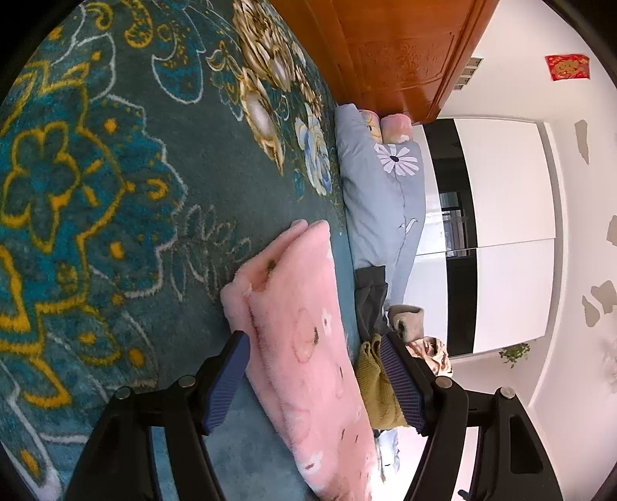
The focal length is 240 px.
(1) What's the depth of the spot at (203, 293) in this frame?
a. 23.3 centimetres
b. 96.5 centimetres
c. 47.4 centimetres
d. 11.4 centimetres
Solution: d.
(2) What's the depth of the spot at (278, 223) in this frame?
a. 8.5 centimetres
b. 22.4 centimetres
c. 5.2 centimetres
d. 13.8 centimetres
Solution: b.
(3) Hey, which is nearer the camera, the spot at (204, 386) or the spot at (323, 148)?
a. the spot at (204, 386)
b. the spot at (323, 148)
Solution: a.
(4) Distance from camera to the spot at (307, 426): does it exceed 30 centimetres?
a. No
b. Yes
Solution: a.
